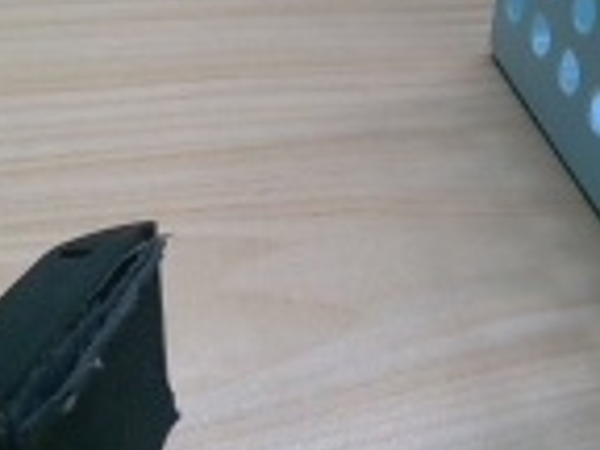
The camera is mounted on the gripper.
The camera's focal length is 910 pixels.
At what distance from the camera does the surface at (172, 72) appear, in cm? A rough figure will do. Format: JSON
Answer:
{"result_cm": 23}
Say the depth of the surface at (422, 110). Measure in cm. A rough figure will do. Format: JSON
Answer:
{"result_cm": 23}
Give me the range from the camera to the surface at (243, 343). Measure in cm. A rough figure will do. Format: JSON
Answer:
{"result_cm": 17}
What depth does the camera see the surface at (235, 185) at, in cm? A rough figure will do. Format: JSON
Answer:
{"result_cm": 20}
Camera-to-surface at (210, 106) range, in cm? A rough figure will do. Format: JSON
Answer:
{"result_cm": 22}
